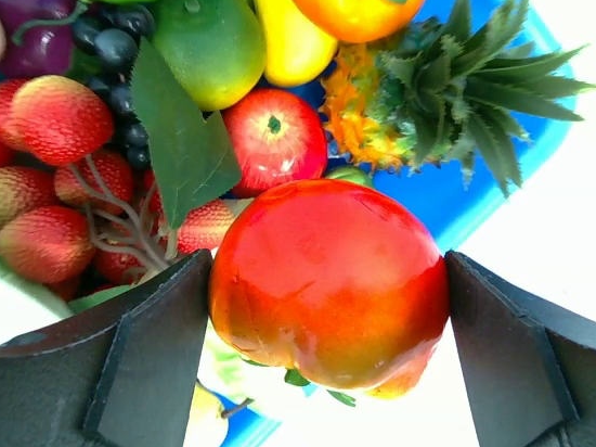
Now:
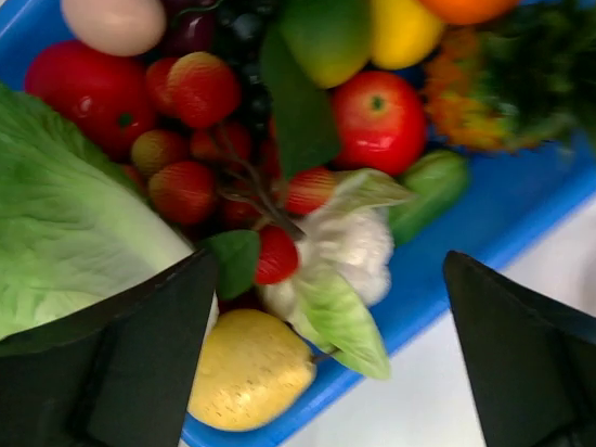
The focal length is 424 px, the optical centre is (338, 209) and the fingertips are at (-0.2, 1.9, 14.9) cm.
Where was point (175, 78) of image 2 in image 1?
[21, 108]
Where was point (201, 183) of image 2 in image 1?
[68, 233]
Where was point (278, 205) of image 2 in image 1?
[167, 251]
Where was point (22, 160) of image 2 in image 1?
out of view
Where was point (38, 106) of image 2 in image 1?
out of view
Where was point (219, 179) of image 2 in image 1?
[93, 225]
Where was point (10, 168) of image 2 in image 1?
out of view
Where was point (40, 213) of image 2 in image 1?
out of view
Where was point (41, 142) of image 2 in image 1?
out of view
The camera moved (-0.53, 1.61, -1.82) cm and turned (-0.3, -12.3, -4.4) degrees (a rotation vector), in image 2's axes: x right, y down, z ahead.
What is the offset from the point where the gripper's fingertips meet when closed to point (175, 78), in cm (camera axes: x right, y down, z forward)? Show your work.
In image 1: (21, 108)
Lens distortion: too large to triangulate
Depth by eye: about 21.7 cm
Right of the camera: about -8.5 cm
Down from the camera: about -6.7 cm
From the fingertips = (right, down, depth) - fingertips = (-8.5, -6.7, 21.7) - (-0.2, 1.9, 14.9) = (-8.3, -8.6, 6.8) cm
Would the fingertips close on that exact spot? no
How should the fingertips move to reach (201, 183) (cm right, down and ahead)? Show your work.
In image 1: (68, 233)
Lens distortion: small
Corrected for the turn = (68, 233) rotated by (0.3, 12.3, 4.4) degrees = (181, 213)
Shift in y = 213 - 183 = 30 px
Pixels from centre = 213 - 209 = 4 px
Depth = (focal length * move down - pixels from centre * move ahead) / shift = (424 * 1.61 - 4 * (-1.82)) / 30 = (682.64 - (-7.28)) / 30 = 689.92 / 30 = 23.0 cm
Right of the camera = (x - centre x) * depth / focal length = (201 - 338) * 23.0 / 424 = -7.4 cm
Down from the camera = (y - centre y) * depth / focal length = (183 - 209) * 23.0 / 424 = -1.4 cm
From the fingertips = (right, down, depth) - fingertips = (-7.4, -1.4, 23.0) - (-0.2, 1.9, 14.9) = (-7.2, -3.3, 8.1) cm
Would the fingertips close on that exact spot? no
